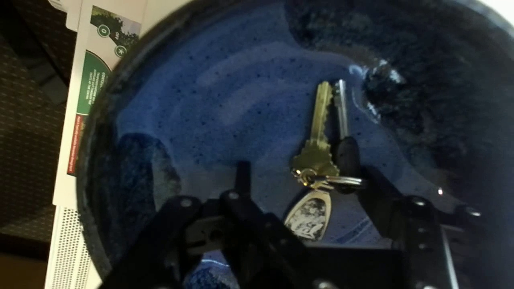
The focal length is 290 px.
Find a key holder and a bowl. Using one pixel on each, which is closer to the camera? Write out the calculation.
Key holder: pixel (309, 217), depth ≈ 17.4 cm
Bowl: pixel (241, 80), depth ≈ 13.6 cm
Comparison: 13.6 < 17.4
Closer to the camera: bowl
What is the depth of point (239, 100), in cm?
14.3
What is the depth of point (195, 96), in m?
0.134
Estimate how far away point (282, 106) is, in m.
0.148
